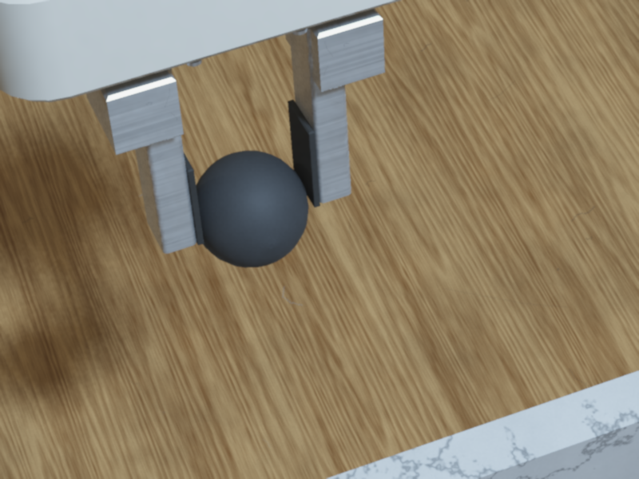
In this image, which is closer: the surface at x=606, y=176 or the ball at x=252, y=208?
the ball at x=252, y=208

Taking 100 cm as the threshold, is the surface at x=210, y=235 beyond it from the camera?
nope

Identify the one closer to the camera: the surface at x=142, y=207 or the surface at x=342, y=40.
the surface at x=342, y=40

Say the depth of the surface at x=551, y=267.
92 cm

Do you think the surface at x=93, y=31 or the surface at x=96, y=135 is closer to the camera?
the surface at x=93, y=31

